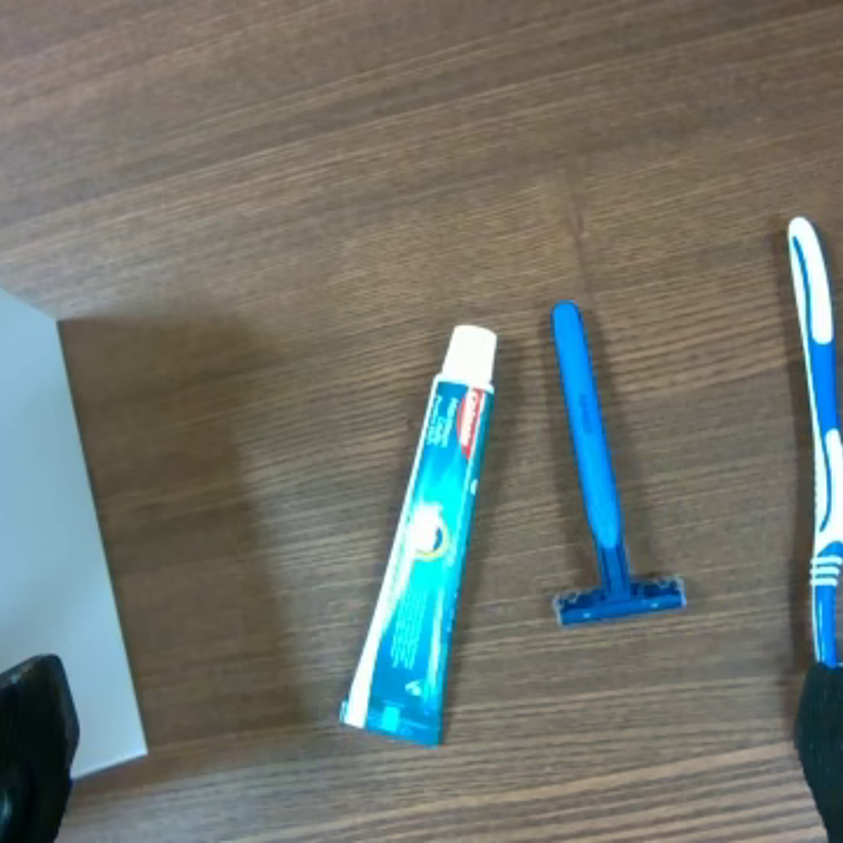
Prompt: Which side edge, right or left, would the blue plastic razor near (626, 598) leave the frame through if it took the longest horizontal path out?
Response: Left.

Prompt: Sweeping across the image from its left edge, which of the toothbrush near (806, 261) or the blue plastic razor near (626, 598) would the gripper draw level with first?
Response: The blue plastic razor.

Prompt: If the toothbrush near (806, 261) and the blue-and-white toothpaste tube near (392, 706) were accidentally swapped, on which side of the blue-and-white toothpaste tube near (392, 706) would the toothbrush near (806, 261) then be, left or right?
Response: Left.

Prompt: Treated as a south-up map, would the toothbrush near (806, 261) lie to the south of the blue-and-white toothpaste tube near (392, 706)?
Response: Yes.

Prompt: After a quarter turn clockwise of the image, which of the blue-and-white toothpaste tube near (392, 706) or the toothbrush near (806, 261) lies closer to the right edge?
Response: The toothbrush.

